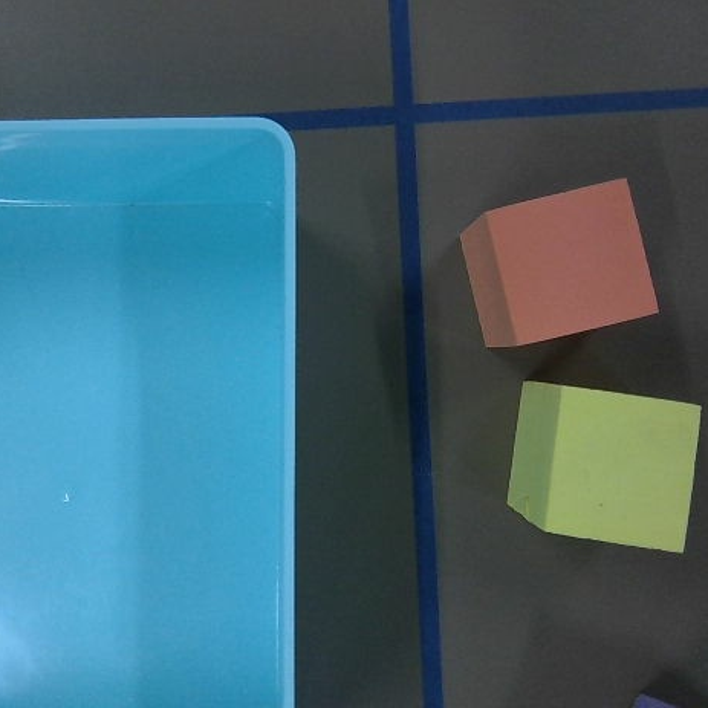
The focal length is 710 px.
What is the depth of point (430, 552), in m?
0.364
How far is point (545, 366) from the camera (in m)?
0.362
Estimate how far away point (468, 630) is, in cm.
36.3
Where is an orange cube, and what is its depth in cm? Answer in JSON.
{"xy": [557, 265], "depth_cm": 30.7}
